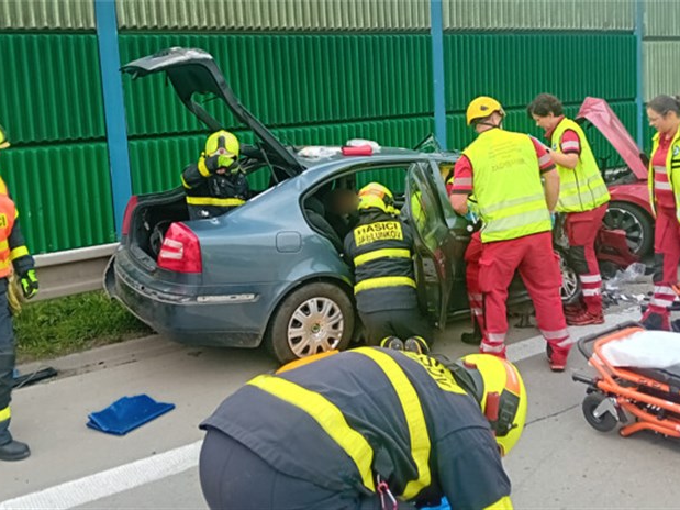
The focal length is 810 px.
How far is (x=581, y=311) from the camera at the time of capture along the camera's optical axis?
674cm

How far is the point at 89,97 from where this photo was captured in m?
7.85

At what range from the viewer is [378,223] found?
5436 millimetres

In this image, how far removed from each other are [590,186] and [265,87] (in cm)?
413

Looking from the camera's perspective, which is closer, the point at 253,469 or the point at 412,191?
the point at 253,469

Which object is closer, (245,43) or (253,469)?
(253,469)

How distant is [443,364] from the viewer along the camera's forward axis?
2.49 metres

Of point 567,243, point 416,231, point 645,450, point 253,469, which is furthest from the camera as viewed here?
point 567,243

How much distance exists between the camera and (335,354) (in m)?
2.46

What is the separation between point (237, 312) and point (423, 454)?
3213 mm

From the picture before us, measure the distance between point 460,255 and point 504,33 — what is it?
6794 mm

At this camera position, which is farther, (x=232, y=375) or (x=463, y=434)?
(x=232, y=375)

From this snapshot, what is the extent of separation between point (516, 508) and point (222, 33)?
6.57 metres

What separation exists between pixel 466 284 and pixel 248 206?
5.65ft

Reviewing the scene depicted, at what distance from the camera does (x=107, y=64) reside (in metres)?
7.91

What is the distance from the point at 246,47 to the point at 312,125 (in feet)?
4.05

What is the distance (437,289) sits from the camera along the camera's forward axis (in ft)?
18.1

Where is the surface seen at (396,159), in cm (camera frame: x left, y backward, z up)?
(-42, -605, 71)

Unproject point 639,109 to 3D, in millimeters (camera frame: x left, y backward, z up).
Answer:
(-5074, -13788, 2462)

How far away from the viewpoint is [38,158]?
762 cm

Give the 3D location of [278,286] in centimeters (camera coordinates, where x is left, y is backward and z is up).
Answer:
(41, -540, -21)

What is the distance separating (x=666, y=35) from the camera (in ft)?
46.8

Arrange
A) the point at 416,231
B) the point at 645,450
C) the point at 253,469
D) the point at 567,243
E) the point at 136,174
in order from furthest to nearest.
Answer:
the point at 136,174, the point at 567,243, the point at 416,231, the point at 645,450, the point at 253,469
